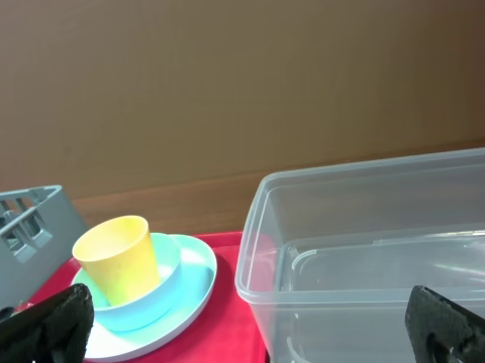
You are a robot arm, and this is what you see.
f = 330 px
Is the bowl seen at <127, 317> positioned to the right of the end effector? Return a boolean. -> false
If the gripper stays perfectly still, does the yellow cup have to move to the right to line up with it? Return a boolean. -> true
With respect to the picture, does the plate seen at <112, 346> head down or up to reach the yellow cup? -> up
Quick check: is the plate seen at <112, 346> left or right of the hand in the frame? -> left
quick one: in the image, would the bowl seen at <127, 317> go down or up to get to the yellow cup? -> up
